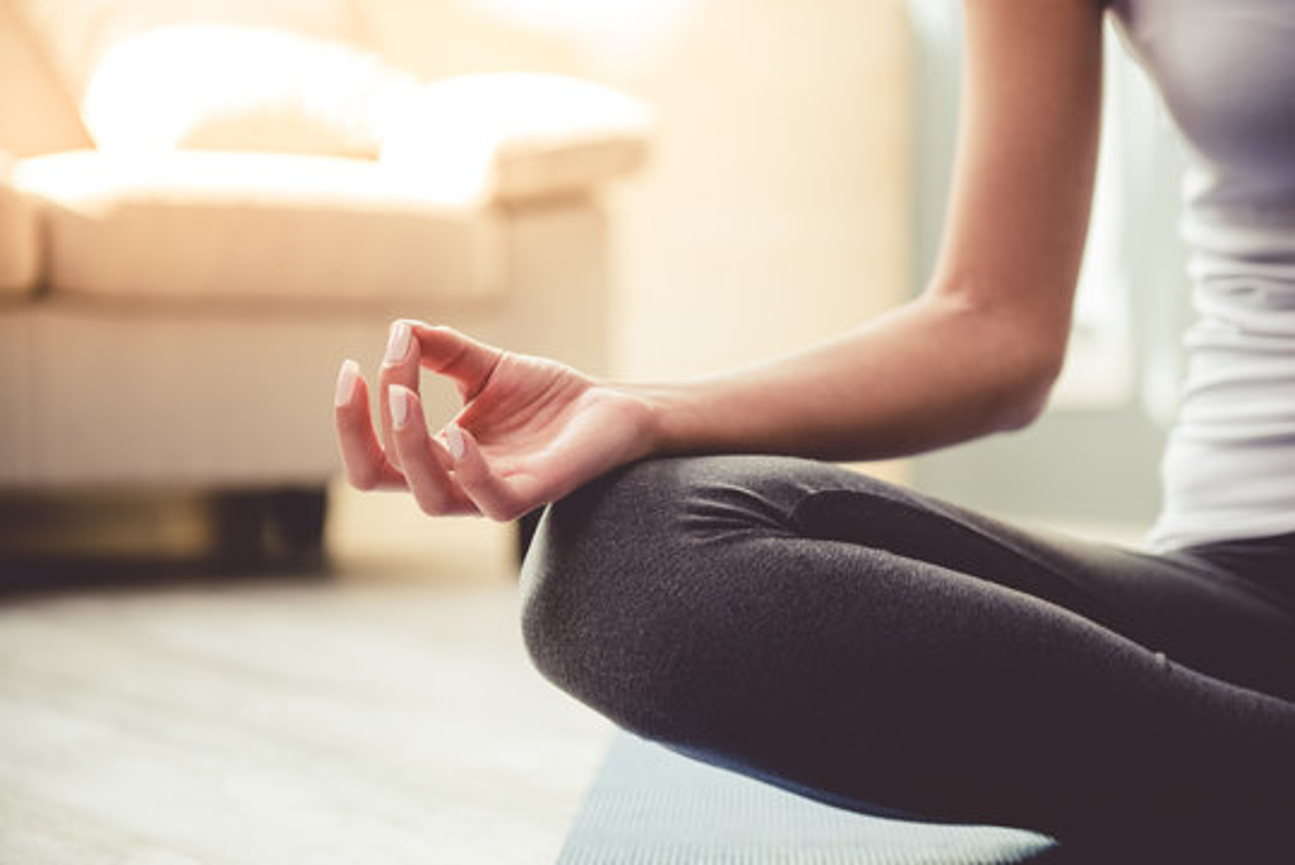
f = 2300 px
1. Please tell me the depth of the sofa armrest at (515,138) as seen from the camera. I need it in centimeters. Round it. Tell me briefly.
The estimated depth of the sofa armrest at (515,138) from the camera is 281 cm.
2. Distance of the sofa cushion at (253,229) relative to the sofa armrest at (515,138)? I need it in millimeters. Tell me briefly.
From the sofa armrest at (515,138) to the sofa cushion at (253,229) it is 348 mm.
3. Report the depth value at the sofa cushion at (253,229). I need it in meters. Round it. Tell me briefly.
The sofa cushion at (253,229) lies at roughly 2.68 m from the camera.
